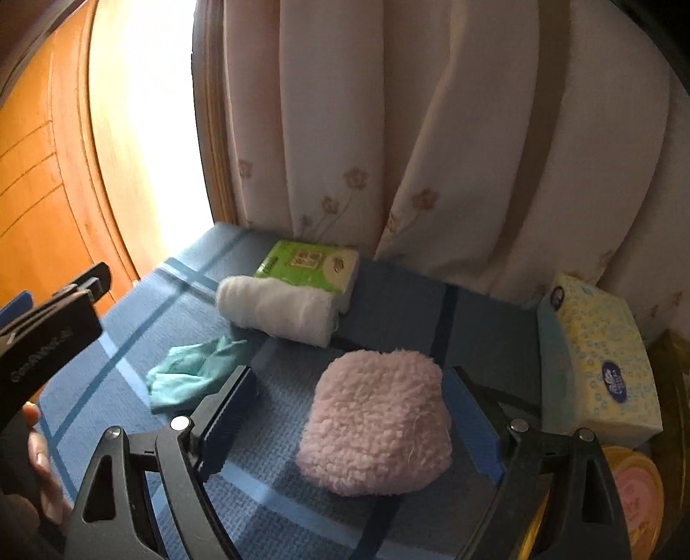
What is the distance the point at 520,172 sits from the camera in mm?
139

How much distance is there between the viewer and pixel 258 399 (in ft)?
0.458

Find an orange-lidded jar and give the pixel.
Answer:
(634, 491)

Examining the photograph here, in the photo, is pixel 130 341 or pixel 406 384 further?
pixel 130 341

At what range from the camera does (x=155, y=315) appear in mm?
178

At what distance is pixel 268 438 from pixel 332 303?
88 millimetres

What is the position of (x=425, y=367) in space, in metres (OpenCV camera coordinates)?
(0.038, 0.035, 0.124)

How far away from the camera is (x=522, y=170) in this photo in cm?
13.7

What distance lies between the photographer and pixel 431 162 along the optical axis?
148mm

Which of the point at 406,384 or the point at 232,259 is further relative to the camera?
the point at 232,259

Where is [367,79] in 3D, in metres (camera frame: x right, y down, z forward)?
(0.013, -0.145, 0.133)

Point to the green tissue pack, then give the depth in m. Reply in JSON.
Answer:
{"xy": [308, 265], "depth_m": 0.187}

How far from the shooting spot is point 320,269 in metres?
0.185

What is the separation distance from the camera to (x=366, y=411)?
107 mm

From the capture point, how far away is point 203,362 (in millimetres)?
143

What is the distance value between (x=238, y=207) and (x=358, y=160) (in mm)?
206

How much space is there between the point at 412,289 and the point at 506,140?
0.135m

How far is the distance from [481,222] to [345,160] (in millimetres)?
112

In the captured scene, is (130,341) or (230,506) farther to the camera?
(130,341)

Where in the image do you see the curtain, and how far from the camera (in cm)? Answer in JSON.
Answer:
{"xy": [431, 129], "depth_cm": 12.7}
